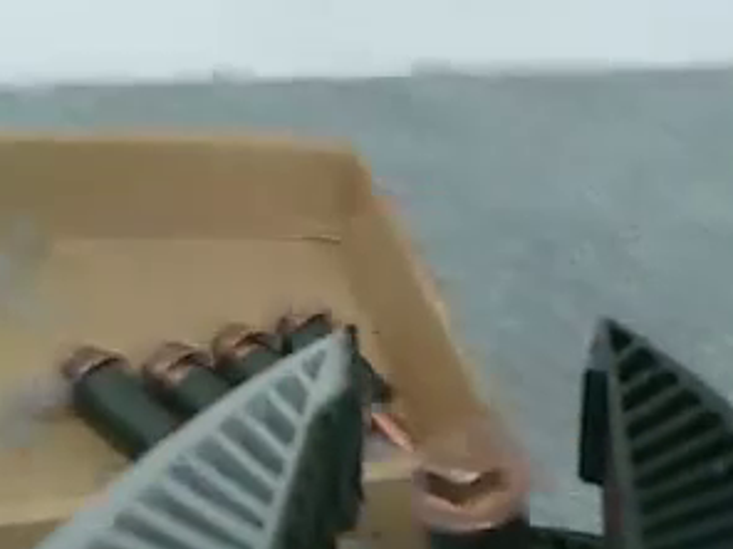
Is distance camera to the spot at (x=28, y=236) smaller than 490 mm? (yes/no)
yes
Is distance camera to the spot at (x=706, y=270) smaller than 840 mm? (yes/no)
yes
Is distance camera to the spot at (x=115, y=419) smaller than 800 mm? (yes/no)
yes
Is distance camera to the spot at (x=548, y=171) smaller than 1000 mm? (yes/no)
yes
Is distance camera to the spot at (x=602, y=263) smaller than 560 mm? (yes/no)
yes
